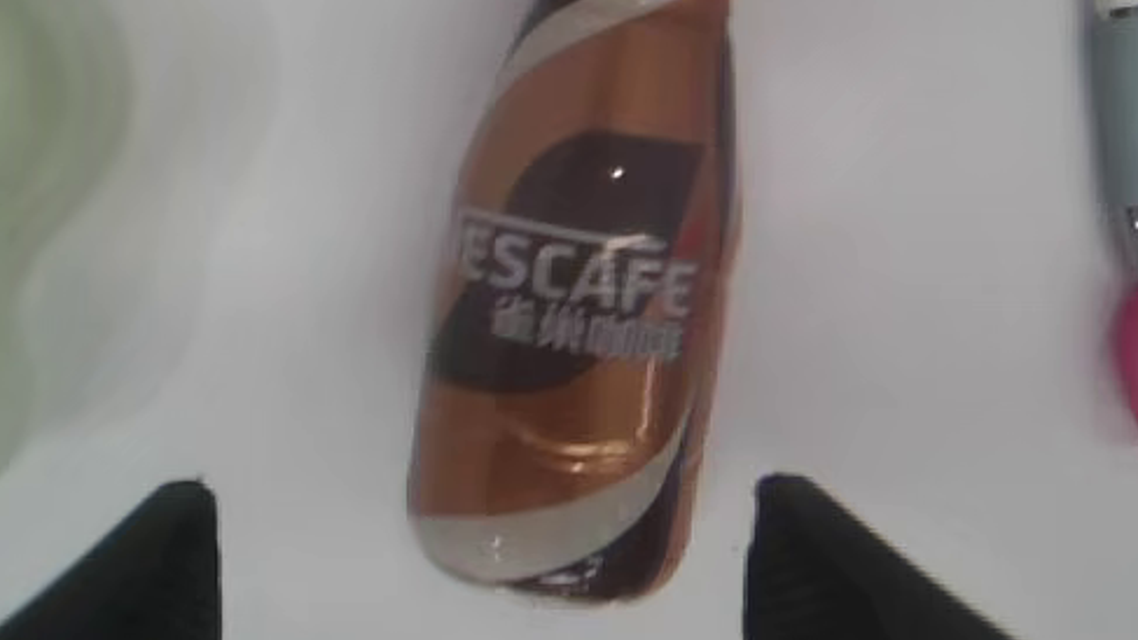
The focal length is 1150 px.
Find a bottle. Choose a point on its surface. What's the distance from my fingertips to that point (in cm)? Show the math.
Where the fingertips would meet: at (480, 561), depth ≈ 12.0 cm
Bottle: at (594, 204), depth ≈ 20.3 cm
Forward = object depth − fingertip depth = 20.3 − 12.0 = 8.3 cm
Right of the fingertips ≈ 2.2 cm
Down from the fingertips ≈ -4.1 cm
Straight-line distance = √(forward² + right² + down²) = √(8.3² + 2.2² + (-4.1)²) = 9.5 cm
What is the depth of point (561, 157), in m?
0.206
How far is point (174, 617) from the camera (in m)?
0.103
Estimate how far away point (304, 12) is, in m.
0.262
